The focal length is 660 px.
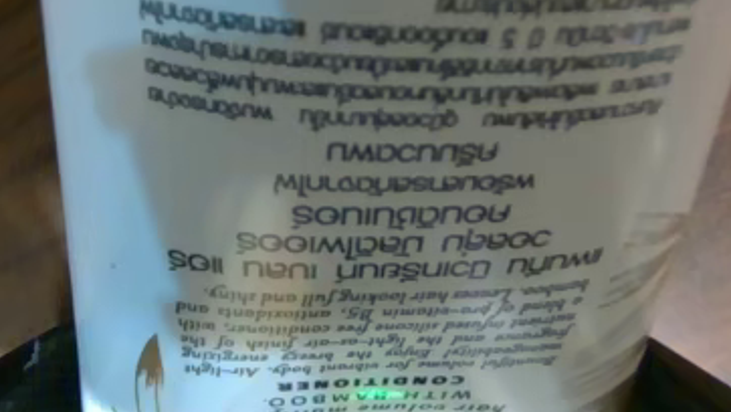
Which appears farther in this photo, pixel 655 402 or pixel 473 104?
pixel 655 402

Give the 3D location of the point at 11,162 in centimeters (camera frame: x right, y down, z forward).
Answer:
(-4.5, -0.5, 8.1)

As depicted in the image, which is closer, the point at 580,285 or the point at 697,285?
the point at 580,285

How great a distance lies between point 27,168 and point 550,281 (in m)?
0.064

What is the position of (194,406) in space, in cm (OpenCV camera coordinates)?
(-1.8, 2.1, 7.1)

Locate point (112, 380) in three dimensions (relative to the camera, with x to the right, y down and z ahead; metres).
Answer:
(-0.028, 0.019, 0.072)

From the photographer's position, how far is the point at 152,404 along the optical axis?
0.071 metres

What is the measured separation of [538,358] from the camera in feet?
0.234

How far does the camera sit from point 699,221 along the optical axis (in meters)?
0.093

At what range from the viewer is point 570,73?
0.175 feet

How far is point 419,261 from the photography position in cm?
6.1

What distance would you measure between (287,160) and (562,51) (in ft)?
0.079

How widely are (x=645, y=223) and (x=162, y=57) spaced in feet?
0.156

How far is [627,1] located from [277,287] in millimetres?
39

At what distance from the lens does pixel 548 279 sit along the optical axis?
0.065 m

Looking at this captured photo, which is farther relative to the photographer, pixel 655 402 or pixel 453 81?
pixel 655 402

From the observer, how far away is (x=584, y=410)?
0.259 ft

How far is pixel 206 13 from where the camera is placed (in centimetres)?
4.9

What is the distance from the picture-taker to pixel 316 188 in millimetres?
56

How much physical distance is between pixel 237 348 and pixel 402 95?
0.102 feet
